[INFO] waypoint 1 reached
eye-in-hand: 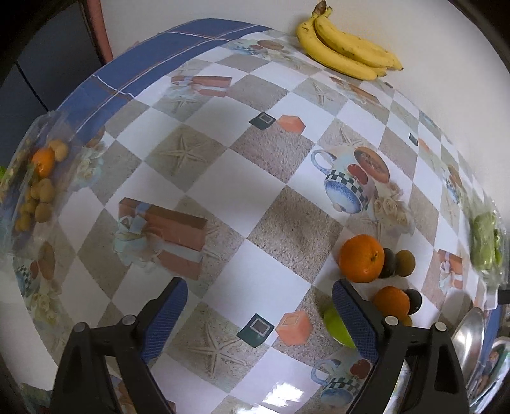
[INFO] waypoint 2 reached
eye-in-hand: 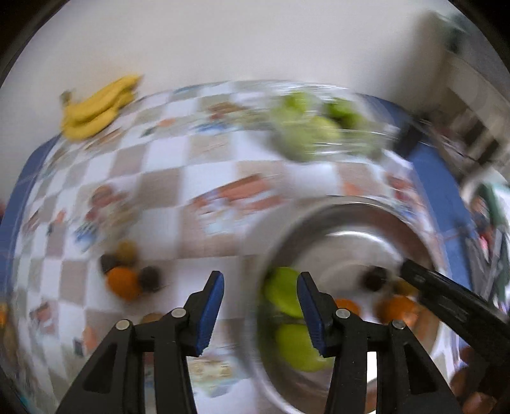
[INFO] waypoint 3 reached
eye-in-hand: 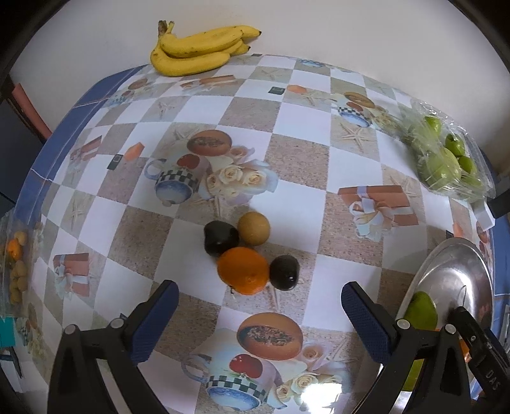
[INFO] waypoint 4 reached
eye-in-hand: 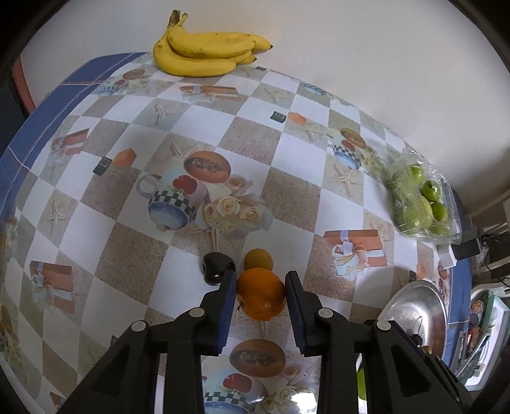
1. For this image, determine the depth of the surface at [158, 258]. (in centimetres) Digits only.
16.0
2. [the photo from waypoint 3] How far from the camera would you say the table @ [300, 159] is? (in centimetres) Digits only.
18.9
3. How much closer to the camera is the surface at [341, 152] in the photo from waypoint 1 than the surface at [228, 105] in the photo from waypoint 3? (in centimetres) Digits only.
3.1
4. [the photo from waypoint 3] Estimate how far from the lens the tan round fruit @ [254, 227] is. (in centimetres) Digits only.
14.7
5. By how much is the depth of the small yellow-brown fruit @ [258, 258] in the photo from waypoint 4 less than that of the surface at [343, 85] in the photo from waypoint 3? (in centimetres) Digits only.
8.2
